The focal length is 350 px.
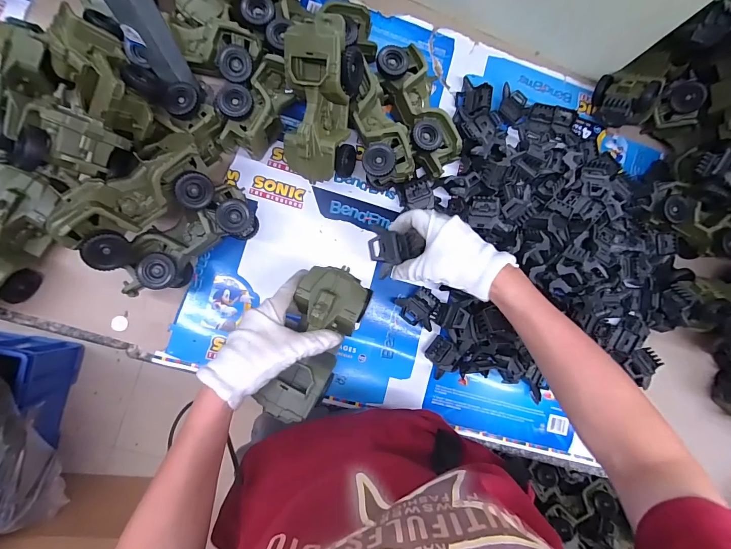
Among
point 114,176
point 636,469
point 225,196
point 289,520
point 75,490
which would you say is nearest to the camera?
point 289,520

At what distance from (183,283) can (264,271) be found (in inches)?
4.29

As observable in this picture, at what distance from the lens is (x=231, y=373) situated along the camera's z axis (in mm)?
349

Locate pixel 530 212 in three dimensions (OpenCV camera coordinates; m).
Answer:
(0.249, -0.094, 0.529)

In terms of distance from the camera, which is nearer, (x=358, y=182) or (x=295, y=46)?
(x=295, y=46)

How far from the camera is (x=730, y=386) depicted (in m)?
0.565

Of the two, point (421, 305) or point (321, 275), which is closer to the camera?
point (321, 275)

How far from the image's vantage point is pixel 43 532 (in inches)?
33.29

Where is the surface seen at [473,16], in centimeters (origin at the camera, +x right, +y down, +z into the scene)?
(17.8, -42.7, 58.1)

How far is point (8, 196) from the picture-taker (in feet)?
1.338

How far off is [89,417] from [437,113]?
50.88 inches

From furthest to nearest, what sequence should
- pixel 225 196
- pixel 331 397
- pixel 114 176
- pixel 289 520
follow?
pixel 331 397, pixel 225 196, pixel 114 176, pixel 289 520

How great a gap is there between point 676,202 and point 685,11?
25.4cm

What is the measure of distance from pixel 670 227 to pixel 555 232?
224 millimetres

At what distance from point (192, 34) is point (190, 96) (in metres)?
0.102

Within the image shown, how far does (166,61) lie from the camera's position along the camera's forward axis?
1.338 ft

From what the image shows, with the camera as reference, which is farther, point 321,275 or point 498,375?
point 498,375

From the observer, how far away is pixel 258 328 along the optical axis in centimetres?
37.9

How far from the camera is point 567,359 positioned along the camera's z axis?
33.1 centimetres

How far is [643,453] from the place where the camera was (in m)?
0.294

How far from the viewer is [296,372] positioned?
16.47 inches

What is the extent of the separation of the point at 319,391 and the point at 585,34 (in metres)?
0.662

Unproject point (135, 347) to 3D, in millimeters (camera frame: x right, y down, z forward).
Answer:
(-318, 101, 486)
